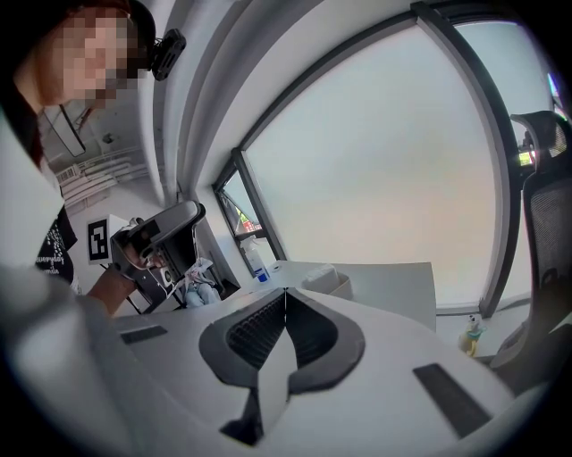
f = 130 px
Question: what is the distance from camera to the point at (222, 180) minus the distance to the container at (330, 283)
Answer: 116.2 centimeters.

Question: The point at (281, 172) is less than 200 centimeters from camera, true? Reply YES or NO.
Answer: YES.

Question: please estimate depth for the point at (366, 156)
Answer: 57.9 centimeters.

